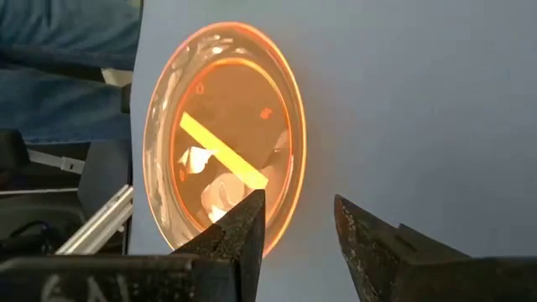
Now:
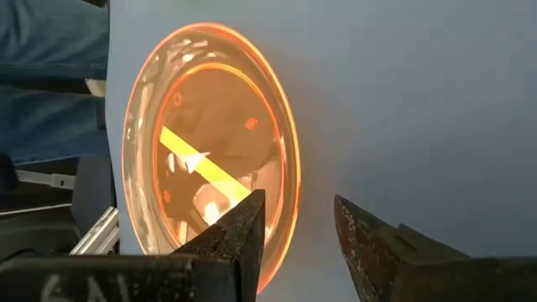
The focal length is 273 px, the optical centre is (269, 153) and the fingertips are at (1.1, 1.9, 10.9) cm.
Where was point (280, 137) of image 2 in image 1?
[291, 129]
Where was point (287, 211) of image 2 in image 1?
[288, 200]
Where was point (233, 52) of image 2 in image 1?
[257, 49]
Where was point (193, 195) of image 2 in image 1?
[209, 177]
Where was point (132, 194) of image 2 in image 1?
[151, 170]
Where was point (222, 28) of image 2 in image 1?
[249, 27]
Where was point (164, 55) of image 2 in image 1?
[194, 47]
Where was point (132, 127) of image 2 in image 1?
[156, 108]
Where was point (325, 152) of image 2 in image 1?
[329, 148]
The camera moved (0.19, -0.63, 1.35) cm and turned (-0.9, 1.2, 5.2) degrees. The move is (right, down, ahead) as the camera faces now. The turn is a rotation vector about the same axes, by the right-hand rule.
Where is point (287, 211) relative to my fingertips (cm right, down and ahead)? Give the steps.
In image 1: (288, 200)
Lens distortion: small
Corrected for the turn = (288, 200) rotated by (0.9, -1.2, -5.2) degrees = (286, 194)
Shift in y = 194 − 211 = -17 px
Pixels from centre = 194 − 153 = 41 px
Depth = (focal length × move down − pixels from centre × move ahead) ÷ shift = (273 × (-0.63) − 41 × 1.35) ÷ (-17) = (-171.99 − 55.35) ÷ (-17) = -227.34 ÷ (-17) = 13.4 cm
Right of the camera = (x − centre x) × depth ÷ focal length = (287 − 269) × 13.4 ÷ 273 = 0.9 cm
Down from the camera = (y − centre y) × depth ÷ focal length = (211 − 153) × 13.4 ÷ 273 = 2.8 cm
Offset = (right, down, depth) − fingertips = (0.9, 2.8, 13.4) − (1.1, 1.9, 10.9) = (-0.2, 0.9, 2.5) cm
Is that point where the fingertips would close? no
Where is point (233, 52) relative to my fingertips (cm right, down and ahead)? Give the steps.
In image 1: (257, 49)
Lens distortion: small
Corrected for the turn = (257, 49) rotated by (0.9, -1.2, -5.2) degrees = (242, 46)
Shift in x = 242 − 233 = 9 px, too small to triangulate
Depth by eye ≈ 14.4 cm
Right of the camera = (x − centre x) × depth ÷ focal length = (233 − 269) × 14.4 ÷ 273 = -1.9 cm
Down from the camera = (y − centre y) × depth ÷ focal length = (52 − 153) × 14.4 ÷ 273 = -5.3 cm
Offset = (right, down, depth) − fingertips = (-1.9, -5.3, 14.4) − (1.1, 1.9, 10.9) = (-3.0, -7.2, 3.5) cm
Is that point where the fingertips would close? no
